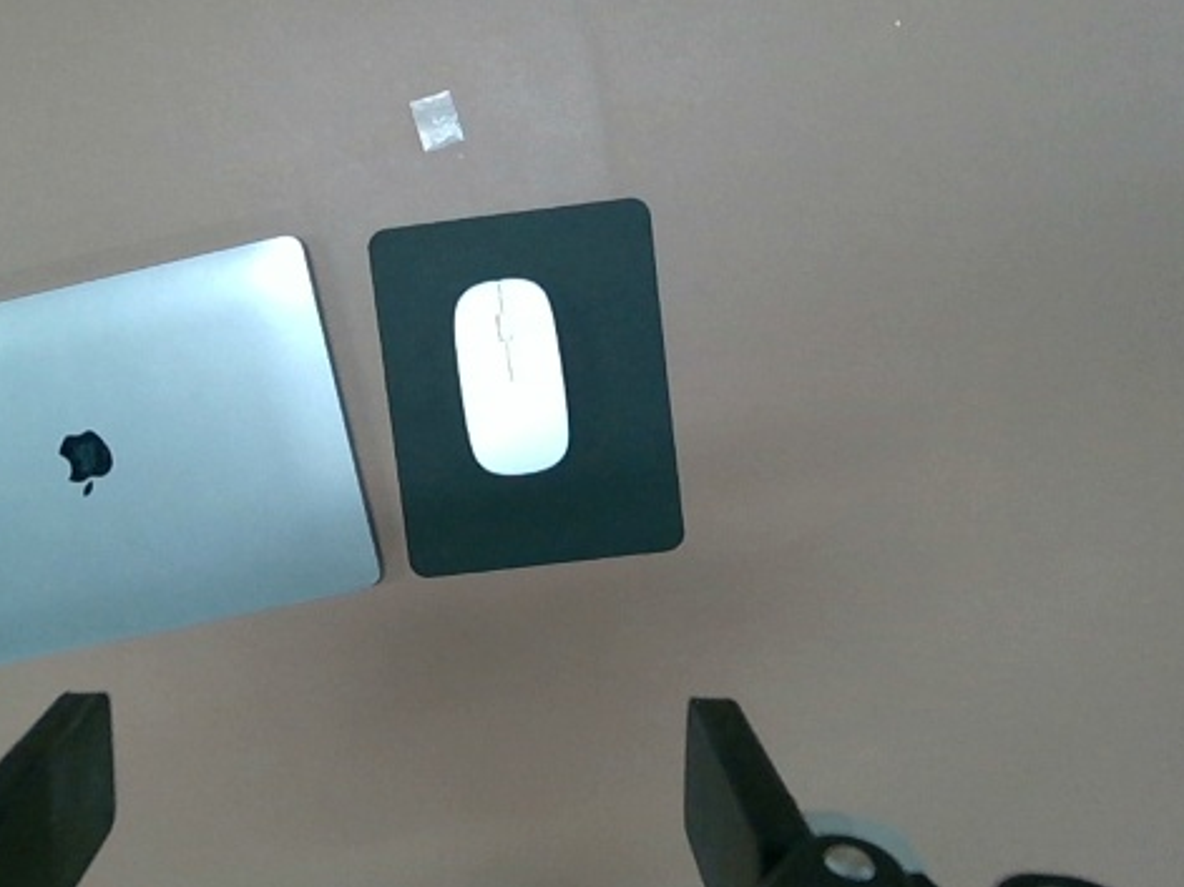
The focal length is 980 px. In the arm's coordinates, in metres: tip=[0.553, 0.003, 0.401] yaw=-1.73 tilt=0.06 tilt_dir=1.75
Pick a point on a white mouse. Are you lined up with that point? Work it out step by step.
White mouse: pixel (509, 353)
Going straight down, the gripper lands at: (482, 384)
Offset right in the picture ≈ 0.016 m
Offset up in the picture ≈ 0.019 m
Picture right, in the arm's axes = (cos(yaw), sin(yaw)) = (cos(-1.73), sin(-1.73)) = (-0.159, -0.987)
Picture up, in the arm's axes = (-sin(yaw), cos(yaw)) = (0.987, -0.159)
Move = offset right · picture right + offset up · picture up = 0.016 · (-0.159, -0.987) + 0.019 · (0.987, -0.159) = (0.016, -0.019) m
New position = tip + move = (0.553, 0.003) + (0.016, -0.019) = (0.569, -0.016) m
Length of the move = √(0.016² + (-0.019)²) = 0.025 m
Lined up (within 0.02 m)? 0.025 ≥ 0.02, so no
